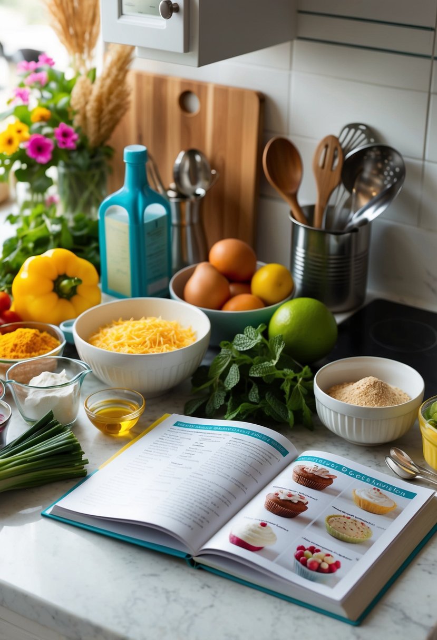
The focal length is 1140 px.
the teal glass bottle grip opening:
0.08 meters
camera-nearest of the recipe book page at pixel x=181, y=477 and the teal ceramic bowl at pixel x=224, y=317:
The recipe book page
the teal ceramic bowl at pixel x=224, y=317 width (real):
0.12 meters
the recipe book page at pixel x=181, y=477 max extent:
0.24 meters
